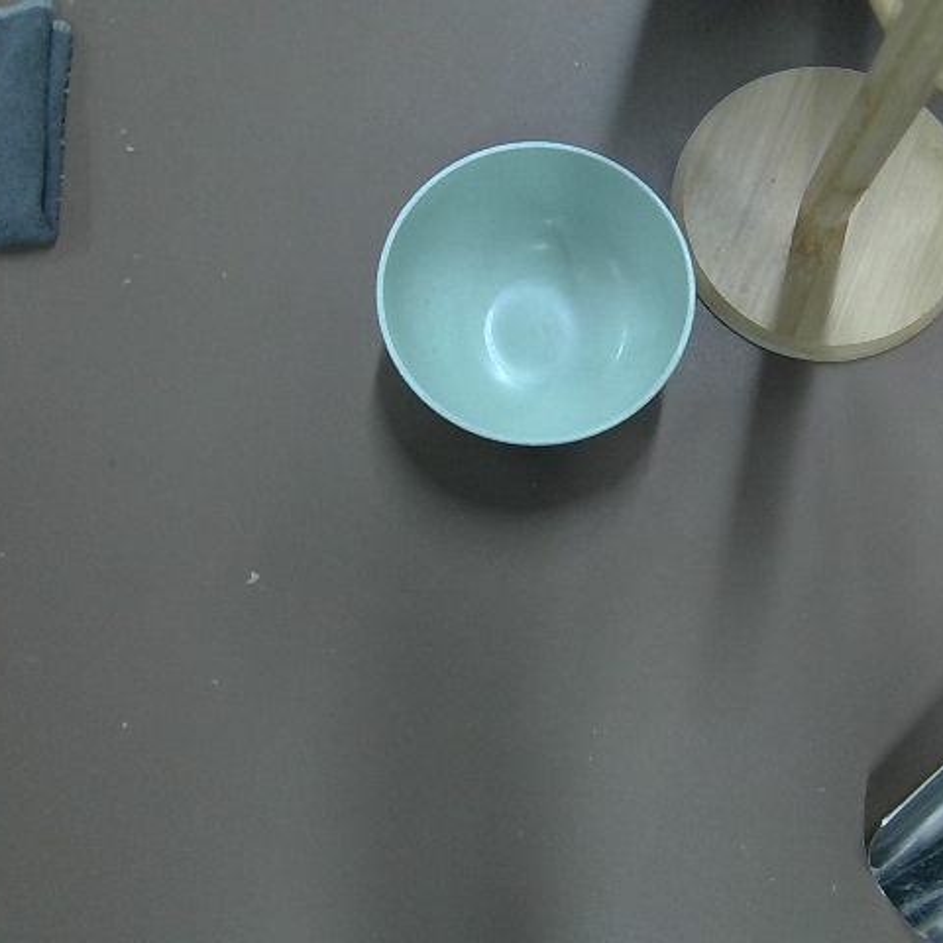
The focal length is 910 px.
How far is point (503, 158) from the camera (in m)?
0.396
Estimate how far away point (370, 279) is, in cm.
43.9
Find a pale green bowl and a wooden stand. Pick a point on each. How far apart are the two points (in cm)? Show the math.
Pale green bowl: pixel (537, 289), depth ≈ 43.1 cm
Wooden stand: pixel (826, 207), depth ≈ 41.8 cm
Gap across the image ≈ 13.8 cm
Depth gap = 43.1 - 41.8 = 1.3 cm
Distance = √(gap across the image² + depth gap²) = √(13.8² + 1.3²) = 13.9 cm
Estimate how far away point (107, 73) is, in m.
0.452
